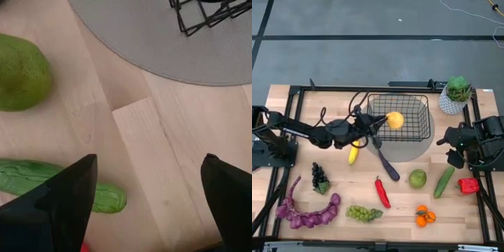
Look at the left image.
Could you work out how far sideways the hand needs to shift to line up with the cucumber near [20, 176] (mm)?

left by 112 millimetres

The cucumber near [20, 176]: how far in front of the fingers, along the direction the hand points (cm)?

8.8 centimetres

